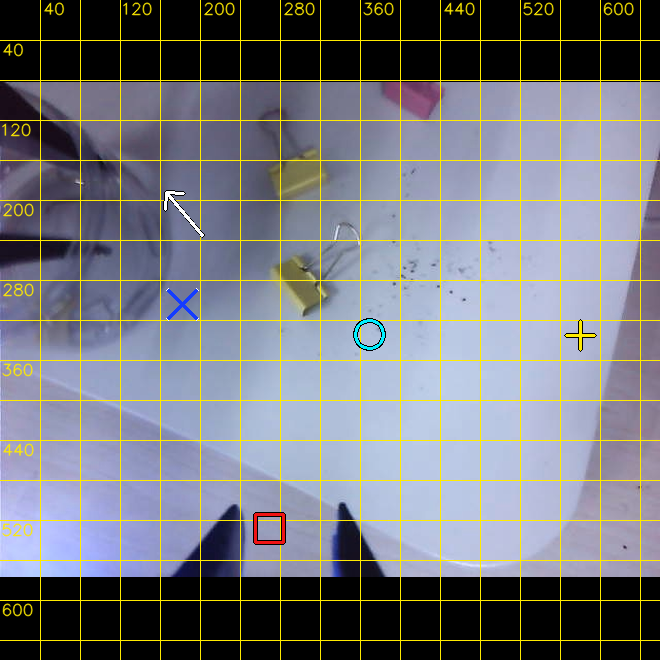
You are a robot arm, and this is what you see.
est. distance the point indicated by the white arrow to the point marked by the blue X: 2.3 inches
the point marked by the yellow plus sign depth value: 8.5 inches
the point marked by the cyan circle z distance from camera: 8.7 inches
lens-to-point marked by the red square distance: 10.7 inches
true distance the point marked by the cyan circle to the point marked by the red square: 5.3 inches
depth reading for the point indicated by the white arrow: 9.4 inches
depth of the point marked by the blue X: 9.1 inches
